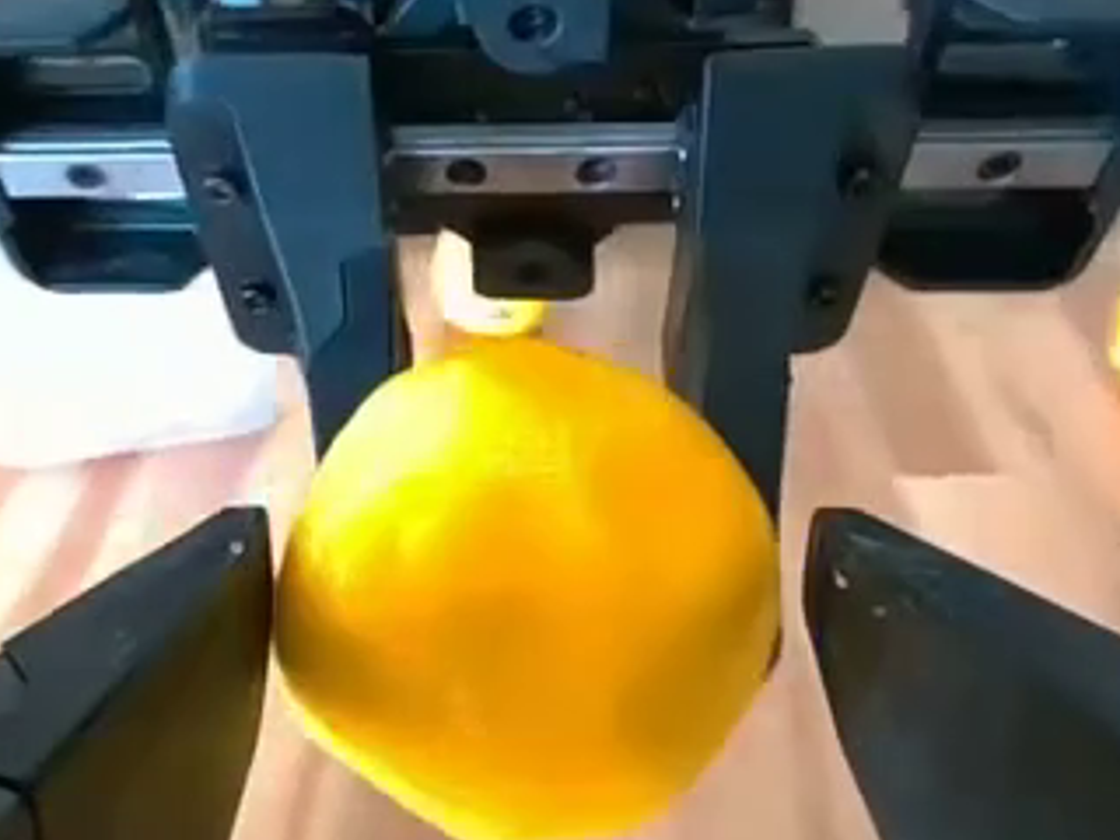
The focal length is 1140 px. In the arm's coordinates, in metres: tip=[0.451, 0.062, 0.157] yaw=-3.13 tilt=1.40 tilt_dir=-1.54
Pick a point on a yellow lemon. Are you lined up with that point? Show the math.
Yellow lemon: at (526, 621)
Going straight down, the gripper lands at: (556, 567)
Offset right in the picture: about -0.003 m
Offset up in the picture: about -0.015 m
Picture right, in the arm's axes = (cos(yaw), sin(yaw)) = (cos(-3.13), sin(-3.13)) = (-1.000, -0.012)
Picture up, in the arm's axes = (-sin(yaw), cos(yaw)) = (0.012, -1.000)
Move = offset right * picture right + offset up * picture up = -0.003 * (-1.000, -0.012) + (-0.015) * (0.012, -1.000) = (0.003, 0.015) m
New position = tip + move = (0.451, 0.062) + (0.003, 0.015) = (0.454, 0.077) m
Length of the move = sqrt(0.003^2 + 0.015^2) = 0.015 m
Lined up (within 0.02 m)? 0.015 < 0.02, so yes
